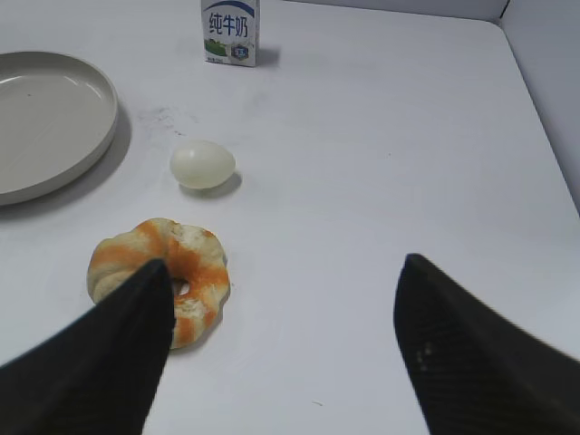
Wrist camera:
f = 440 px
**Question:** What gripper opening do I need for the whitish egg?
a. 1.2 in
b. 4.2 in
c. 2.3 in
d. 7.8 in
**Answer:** c

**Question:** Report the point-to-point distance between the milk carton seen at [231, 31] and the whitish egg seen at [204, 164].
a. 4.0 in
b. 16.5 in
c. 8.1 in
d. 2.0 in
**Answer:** c

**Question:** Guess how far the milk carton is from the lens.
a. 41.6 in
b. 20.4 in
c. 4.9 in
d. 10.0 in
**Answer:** b

